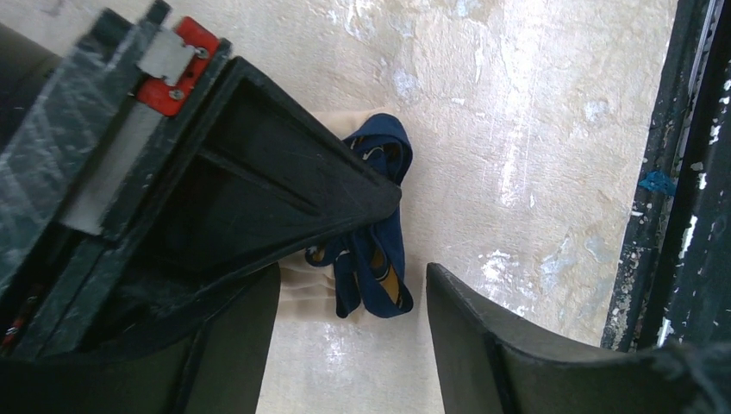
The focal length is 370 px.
The point at (373,291) or the point at (83,279), farther from camera? Tell me briefly.
I'd go with the point at (373,291).

The point at (240,301) or the point at (30,216), farther from camera? Tell me briefly.
I'd go with the point at (240,301).

Need depth of the point at (697,182) from the camera. Tell me briefly.
It's about 15.4 cm away.

What depth would a depth sensor at the camera report for the point at (665,166)? Tell me briefly.
Around 15.7 cm.

What's the depth to the point at (615,231)? Tell me briefly.
Its depth is about 16.0 cm.

Work out how far the point at (697,182) is from the point at (30,216). Tell me briefly.
Roughly 21.8 cm.

distance the point at (240,301) and the point at (615,231)
Tell me briefly.
It comes to 15.4 cm.

